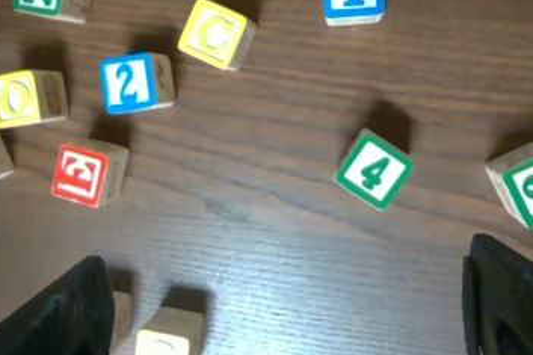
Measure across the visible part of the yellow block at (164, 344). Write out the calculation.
True size ≈ 3.8 cm
Edges: (135, 343), (201, 347)
Apparent size = √((201 − 135)² + (347 − 343)²) = 66 px
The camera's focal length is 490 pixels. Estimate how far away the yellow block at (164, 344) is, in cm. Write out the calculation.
Distance = focal length × true size ÷ apparent size = 490 × 3.8 ÷ 66 = 28.2 cm
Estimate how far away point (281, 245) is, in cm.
28.6
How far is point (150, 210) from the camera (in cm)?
29.8
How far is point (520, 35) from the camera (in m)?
0.263
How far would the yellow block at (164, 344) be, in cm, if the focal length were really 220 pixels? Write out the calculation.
Distance = focal length × true size ÷ apparent size = 220 × 3.8 ÷ 66 = 12.7 cm
